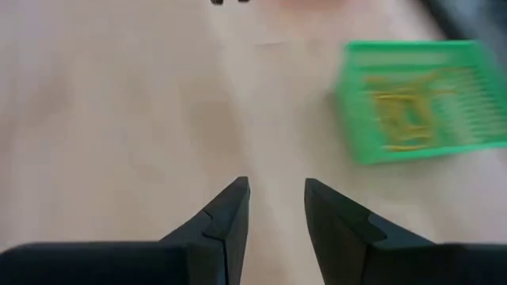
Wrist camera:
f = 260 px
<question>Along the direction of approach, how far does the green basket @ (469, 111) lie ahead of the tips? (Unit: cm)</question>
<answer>16.2 centimetres</answer>
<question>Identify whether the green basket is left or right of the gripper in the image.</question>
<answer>Right</answer>
